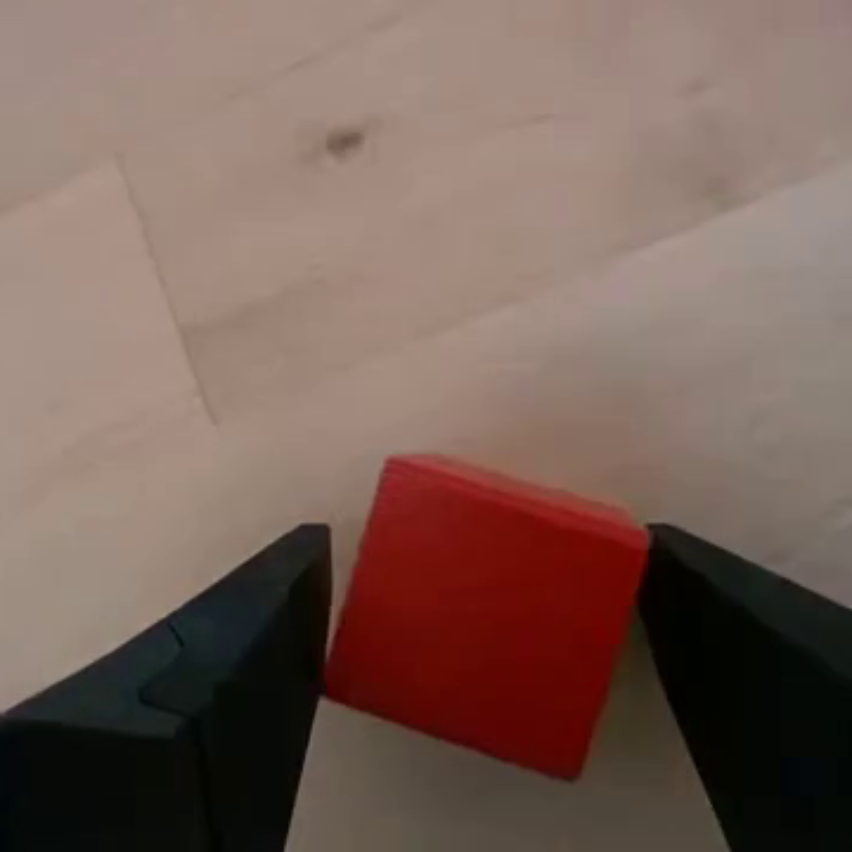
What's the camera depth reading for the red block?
That's 8.1cm.
